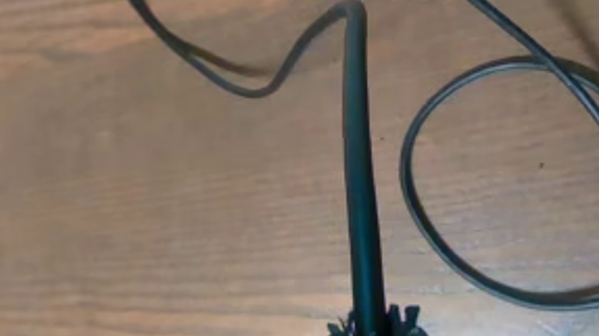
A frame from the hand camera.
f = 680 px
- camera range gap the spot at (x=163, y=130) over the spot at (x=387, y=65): 62 mm.
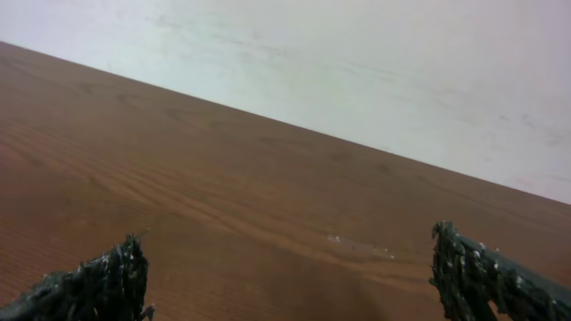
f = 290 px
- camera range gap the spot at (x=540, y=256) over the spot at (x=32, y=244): 136 mm.
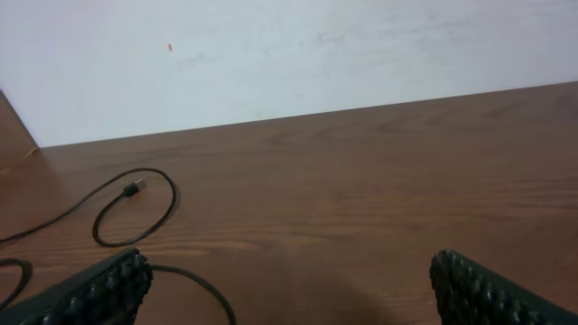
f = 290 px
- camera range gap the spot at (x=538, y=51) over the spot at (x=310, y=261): 270 mm.
